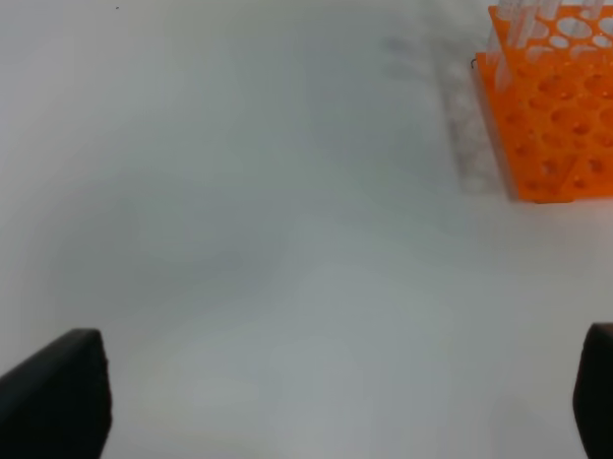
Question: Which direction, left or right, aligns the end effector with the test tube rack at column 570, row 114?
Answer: Right

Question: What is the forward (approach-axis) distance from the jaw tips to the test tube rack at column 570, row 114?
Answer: 31 cm

